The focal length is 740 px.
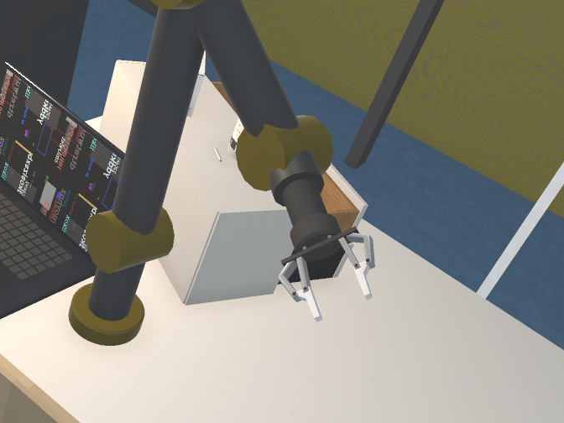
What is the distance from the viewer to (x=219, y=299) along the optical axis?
4.476 ft

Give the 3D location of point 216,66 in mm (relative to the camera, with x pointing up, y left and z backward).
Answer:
(186, 84, -948)

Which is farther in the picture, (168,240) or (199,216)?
(199,216)

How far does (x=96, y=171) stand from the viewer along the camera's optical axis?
126.6 centimetres

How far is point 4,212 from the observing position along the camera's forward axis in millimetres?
1336

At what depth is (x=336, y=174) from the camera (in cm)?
148.2

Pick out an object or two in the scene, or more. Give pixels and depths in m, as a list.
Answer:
- laptop (13, 205): 1.361 m

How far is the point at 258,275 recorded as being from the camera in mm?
1377

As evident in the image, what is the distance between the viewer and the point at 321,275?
1.510 meters

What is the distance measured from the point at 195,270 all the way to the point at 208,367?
169mm

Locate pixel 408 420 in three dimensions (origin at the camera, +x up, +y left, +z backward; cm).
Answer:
(-36.6, -22.1, -129.0)

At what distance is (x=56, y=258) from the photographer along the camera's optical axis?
4.224 feet

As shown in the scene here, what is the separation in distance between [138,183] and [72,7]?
111.2 cm

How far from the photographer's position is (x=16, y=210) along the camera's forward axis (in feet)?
4.436

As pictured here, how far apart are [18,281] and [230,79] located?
1.769ft

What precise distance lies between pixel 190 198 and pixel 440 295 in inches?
25.66

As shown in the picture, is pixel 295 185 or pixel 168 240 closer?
pixel 295 185
